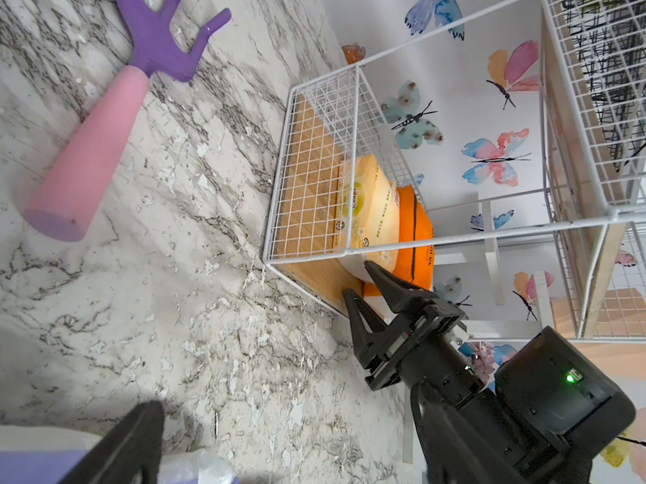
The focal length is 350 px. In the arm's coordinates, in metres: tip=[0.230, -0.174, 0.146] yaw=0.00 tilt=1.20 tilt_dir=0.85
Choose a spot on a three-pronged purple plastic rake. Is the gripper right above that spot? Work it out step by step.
Three-pronged purple plastic rake: at (69, 196)
Where the gripper would land: (34, 388)
Error right in the image ≈ -0.013 m, after correcting for the viewing angle (in raw pixels, the point is right of the landing spot)
Error up in the image ≈ 0.078 m
Image right, in the arm's axes = (cos(yaw), sin(yaw)) = (cos(0.00), sin(0.00)) = (1.000, 0.000)
Image up, in the arm's axes = (-sin(yaw), cos(yaw)) = (0.000, 1.000)
Move = error right · image right + error up · image up = -0.013 · (1.000, 0.000) + 0.078 · (0.000, 1.000) = (-0.013, 0.078) m
New position = tip + move = (0.230, -0.174) + (-0.013, 0.078) = (0.217, -0.096) m
Distance to move = √((-0.013)² + 0.078²) = 0.079 m
Lined up (within 0.02 m)? 0.079 ≥ 0.02, so no
